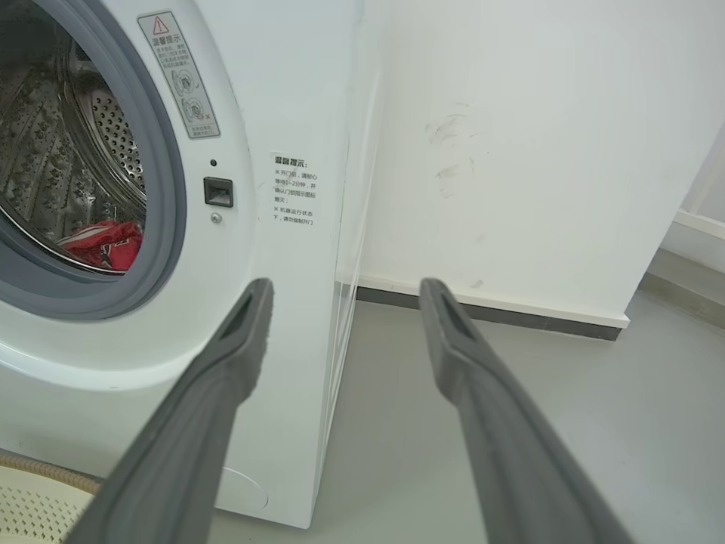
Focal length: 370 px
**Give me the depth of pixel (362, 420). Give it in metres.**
0.692 metres.

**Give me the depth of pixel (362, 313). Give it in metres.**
0.966 metres.

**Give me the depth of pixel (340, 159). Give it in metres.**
0.245 metres.

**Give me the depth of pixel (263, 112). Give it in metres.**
0.233 metres.

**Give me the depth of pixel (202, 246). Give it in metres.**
0.311 metres.

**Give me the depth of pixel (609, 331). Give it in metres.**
0.961 metres.

